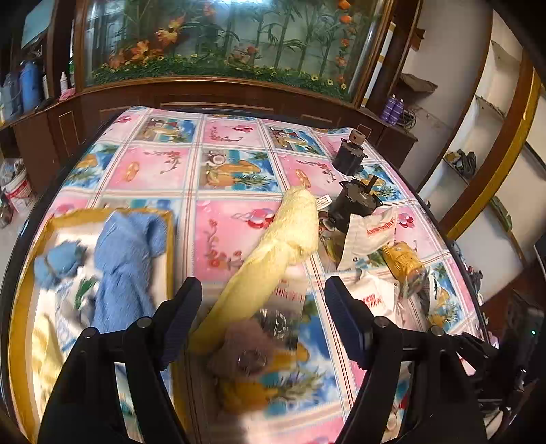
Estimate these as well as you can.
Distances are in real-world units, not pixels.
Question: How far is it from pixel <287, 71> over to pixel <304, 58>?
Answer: 6.0 in.

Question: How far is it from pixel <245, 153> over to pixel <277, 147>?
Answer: 3.3 in.

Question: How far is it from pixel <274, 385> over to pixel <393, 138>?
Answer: 65.4 in.

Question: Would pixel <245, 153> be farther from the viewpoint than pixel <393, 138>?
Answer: No.

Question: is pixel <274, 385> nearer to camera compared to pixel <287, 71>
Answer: Yes.

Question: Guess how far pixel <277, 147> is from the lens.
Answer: 17.3 in.

